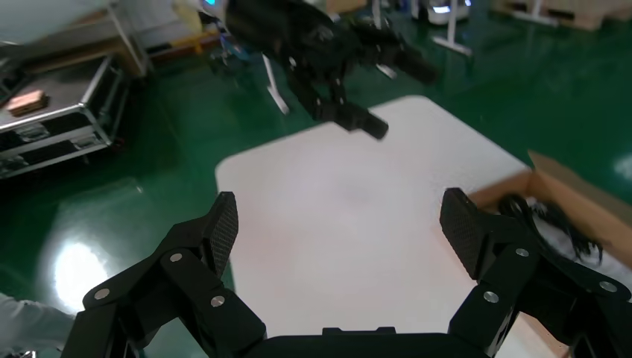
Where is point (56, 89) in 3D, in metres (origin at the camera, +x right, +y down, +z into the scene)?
(-1.877, -0.665, 2.305)

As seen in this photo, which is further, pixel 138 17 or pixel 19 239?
pixel 138 17

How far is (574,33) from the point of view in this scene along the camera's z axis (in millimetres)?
2763

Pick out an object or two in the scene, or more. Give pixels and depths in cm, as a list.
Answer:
- box (566, 186): 51.0 cm

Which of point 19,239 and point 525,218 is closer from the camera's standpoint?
point 525,218

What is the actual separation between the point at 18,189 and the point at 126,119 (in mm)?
948

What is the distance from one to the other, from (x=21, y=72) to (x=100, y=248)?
208.7 cm

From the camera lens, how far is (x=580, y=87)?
83.58 inches

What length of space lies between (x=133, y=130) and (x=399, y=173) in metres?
2.681

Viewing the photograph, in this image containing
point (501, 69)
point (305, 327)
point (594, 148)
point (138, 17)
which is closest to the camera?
point (305, 327)

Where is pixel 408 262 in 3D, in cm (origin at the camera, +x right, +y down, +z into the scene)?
(14.5, 12.8, 52.0)

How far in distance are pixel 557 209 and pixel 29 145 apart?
8.817 feet

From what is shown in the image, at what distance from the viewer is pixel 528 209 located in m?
0.539

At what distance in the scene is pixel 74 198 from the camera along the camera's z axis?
82.19 inches

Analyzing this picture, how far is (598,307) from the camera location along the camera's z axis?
0.265 feet

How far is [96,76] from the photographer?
240.8cm

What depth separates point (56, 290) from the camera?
1540mm

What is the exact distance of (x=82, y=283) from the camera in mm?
1548
